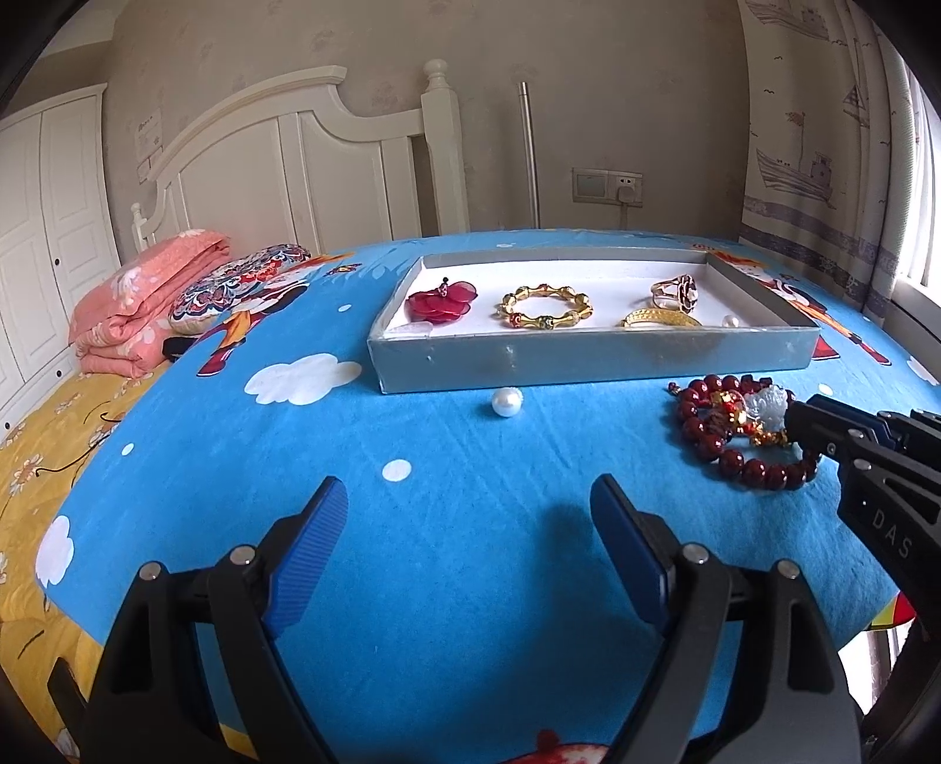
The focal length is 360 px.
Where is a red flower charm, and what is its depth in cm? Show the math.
Pixel: (446, 303)
Edges: (435, 288), (451, 321)
Apparent size = sqrt((451 - 435)^2 + (321 - 288)^2) = 37 px
Physical size ≈ 2.7 cm
Depth = focal length * physical size / apparent size = 360 * 2.7 / 37 = 26.3 cm
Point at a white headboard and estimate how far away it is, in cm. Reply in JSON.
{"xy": [276, 166], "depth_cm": 81.9}
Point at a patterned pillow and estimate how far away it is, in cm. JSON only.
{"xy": [210, 295], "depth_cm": 58.7}
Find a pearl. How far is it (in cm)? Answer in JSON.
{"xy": [507, 399], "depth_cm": 16.9}
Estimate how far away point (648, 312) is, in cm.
23.3
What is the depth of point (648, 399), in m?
0.173
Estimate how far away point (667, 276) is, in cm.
31.1
